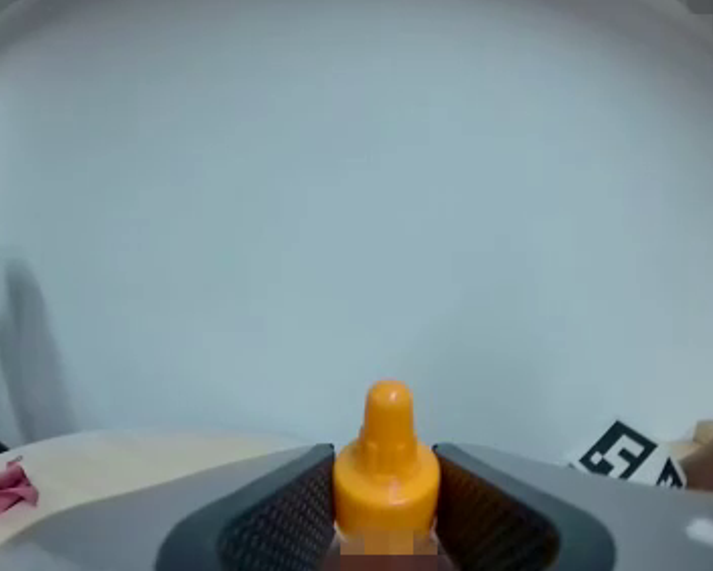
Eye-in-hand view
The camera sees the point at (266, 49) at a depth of 81.5 centimetres.
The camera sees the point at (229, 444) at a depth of 69.4 centimetres.
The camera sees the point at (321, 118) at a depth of 81.1 centimetres.
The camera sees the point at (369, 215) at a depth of 81.0 centimetres.
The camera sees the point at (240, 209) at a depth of 83.2 centimetres.
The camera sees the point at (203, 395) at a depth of 85.6 centimetres.
